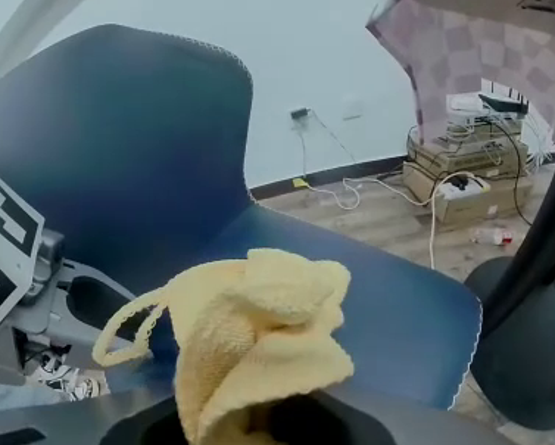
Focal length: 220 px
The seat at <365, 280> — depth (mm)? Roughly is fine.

244 millimeters

